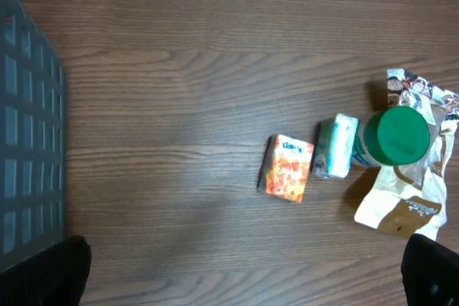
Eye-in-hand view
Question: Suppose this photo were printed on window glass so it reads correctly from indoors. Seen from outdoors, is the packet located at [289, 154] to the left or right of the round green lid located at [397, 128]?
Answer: right

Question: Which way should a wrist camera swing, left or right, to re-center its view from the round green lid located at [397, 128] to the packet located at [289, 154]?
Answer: left

